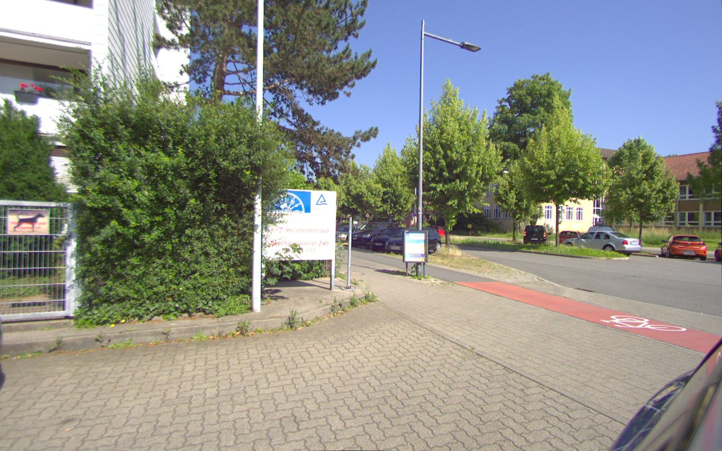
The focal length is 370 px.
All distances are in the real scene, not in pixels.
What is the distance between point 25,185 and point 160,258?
2820mm

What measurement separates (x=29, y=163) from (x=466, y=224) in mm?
52419

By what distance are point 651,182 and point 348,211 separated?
117 ft

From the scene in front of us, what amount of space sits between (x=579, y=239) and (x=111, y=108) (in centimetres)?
2570

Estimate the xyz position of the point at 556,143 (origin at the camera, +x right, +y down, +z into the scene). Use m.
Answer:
(11.78, -4.39, 21.94)

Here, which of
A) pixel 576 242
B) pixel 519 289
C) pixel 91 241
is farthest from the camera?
pixel 576 242

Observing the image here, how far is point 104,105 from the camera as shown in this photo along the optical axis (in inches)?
176

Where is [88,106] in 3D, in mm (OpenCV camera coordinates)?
(-3319, -1361, 4621)

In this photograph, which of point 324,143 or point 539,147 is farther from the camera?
point 539,147

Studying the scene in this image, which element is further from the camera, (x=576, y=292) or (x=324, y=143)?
(x=324, y=143)

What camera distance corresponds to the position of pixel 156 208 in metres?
4.84

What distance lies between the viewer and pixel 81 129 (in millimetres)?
4381

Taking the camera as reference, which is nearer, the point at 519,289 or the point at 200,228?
the point at 200,228

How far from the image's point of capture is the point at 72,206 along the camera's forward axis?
4761 millimetres

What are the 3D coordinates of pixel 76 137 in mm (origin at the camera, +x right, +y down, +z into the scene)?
(-3278, -942, 4385)

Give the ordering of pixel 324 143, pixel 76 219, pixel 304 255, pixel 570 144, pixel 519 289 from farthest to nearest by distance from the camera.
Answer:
pixel 570 144, pixel 324 143, pixel 519 289, pixel 304 255, pixel 76 219

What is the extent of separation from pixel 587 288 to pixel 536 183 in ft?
41.7

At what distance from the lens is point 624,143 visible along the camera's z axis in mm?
46557

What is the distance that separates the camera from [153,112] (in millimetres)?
4843

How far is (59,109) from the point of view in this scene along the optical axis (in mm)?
4571

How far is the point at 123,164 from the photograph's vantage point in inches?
180

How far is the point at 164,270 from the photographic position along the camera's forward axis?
16.7 ft

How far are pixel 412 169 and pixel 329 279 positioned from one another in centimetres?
1182
